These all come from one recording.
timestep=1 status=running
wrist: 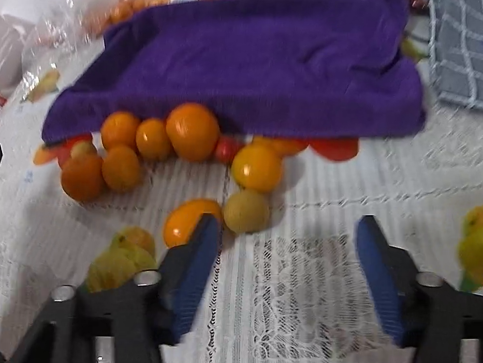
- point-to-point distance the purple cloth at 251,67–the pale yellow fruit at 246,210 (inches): 6.7
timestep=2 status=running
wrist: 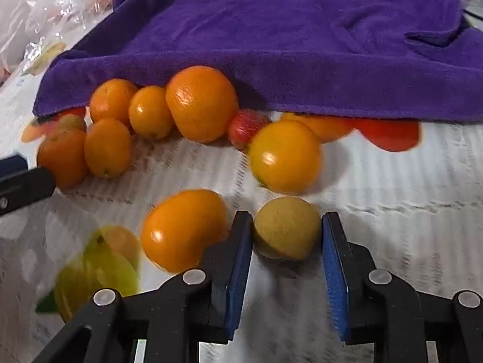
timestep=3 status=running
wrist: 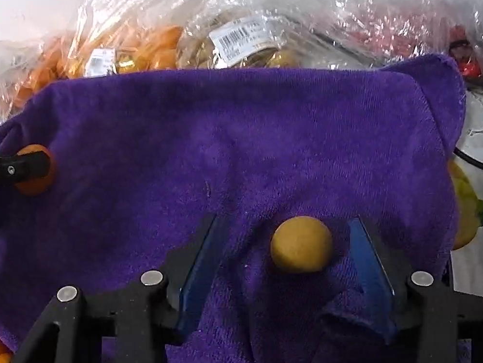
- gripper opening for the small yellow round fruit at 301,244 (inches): 1.1
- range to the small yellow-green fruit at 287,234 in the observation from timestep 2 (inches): 4.1
